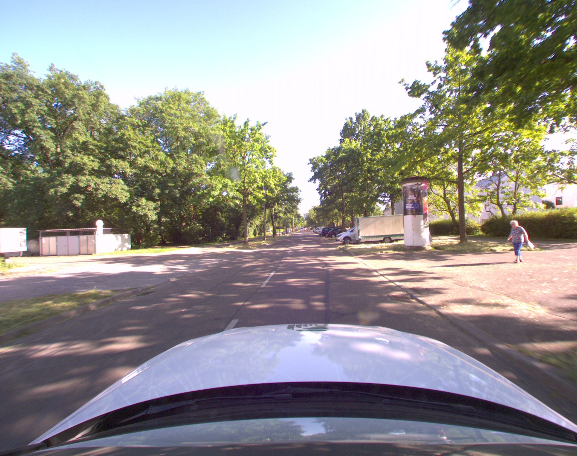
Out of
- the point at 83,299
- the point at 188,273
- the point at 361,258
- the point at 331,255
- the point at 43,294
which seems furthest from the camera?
the point at 331,255

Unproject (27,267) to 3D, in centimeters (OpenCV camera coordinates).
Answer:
(-1175, 177, 1223)

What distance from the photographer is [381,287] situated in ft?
21.1

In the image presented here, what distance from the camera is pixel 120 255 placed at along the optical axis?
68.4 ft

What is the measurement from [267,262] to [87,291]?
7.00 metres

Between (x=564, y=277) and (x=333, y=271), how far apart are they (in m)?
6.27

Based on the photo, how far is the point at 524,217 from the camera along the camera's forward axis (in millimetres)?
17775

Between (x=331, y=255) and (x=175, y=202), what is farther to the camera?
(x=175, y=202)

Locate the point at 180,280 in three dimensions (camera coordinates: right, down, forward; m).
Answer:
(-3.83, 1.87, 9.33)

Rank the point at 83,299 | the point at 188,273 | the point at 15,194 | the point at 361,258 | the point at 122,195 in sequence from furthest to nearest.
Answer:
the point at 15,194 → the point at 122,195 → the point at 361,258 → the point at 188,273 → the point at 83,299

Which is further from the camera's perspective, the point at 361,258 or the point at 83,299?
the point at 361,258

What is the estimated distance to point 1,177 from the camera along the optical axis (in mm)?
26008

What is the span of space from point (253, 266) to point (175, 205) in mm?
20739

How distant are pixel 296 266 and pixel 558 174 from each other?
60.6 feet

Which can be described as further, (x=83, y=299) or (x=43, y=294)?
(x=43, y=294)

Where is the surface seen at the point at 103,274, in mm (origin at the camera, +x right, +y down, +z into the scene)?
(-7680, 1901, 11081)

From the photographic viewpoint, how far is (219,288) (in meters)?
7.42

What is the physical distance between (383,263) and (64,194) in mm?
26301

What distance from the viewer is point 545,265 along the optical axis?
791 centimetres

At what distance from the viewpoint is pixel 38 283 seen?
9219mm

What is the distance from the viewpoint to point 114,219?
3075cm

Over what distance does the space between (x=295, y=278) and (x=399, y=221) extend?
47.1 feet

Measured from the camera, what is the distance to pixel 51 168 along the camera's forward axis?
2986 centimetres
